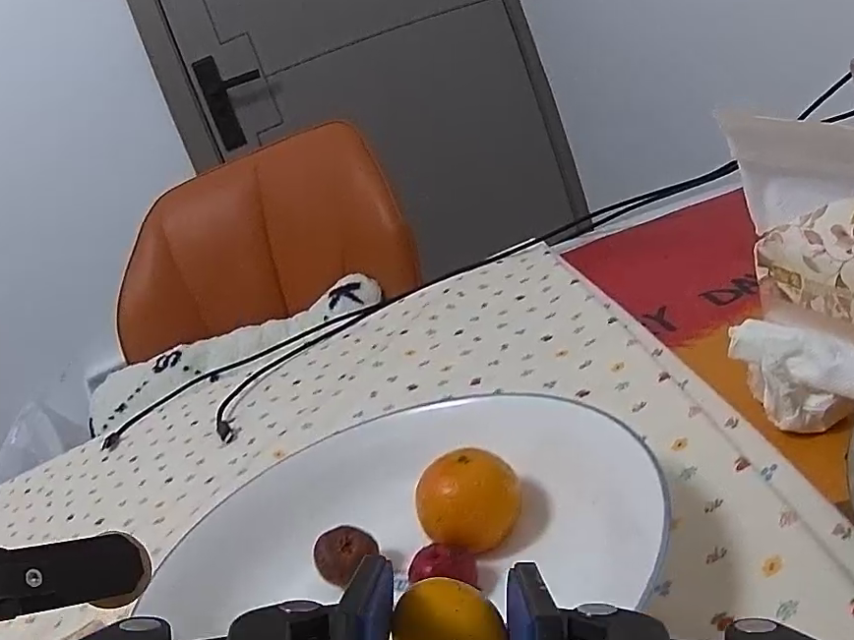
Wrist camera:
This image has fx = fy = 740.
To place the brown round fruit @ column 333, row 547 at the small orange @ column 469, row 494, the robot would have to move it horizontally to the right in the image.
direction to move the white plate @ column 594, row 497 to reach the brown round fruit @ column 333, row 547, left or right: left
